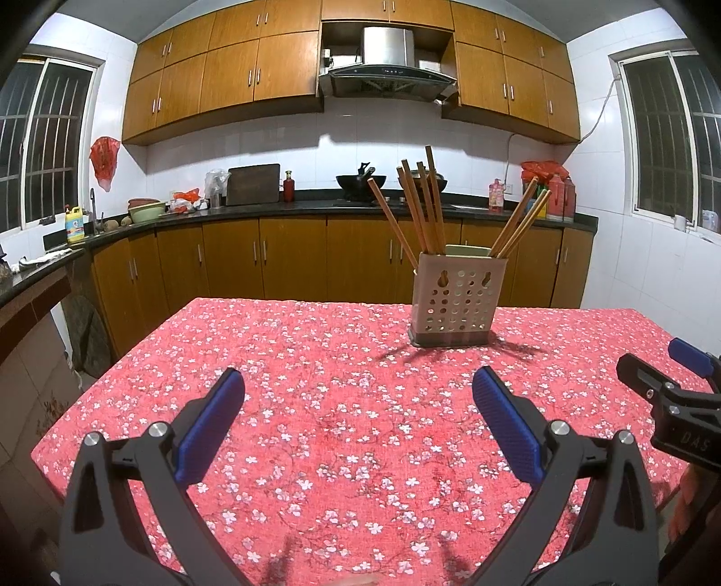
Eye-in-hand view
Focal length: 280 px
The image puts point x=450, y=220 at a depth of 1.4m.
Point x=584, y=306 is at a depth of 1.6m.
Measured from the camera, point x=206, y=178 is 1.7m away.
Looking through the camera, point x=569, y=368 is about 0.3m away.
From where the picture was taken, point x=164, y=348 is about 0.4m away.
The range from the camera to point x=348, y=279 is 1.5m.
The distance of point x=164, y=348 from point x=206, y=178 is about 1.8m.
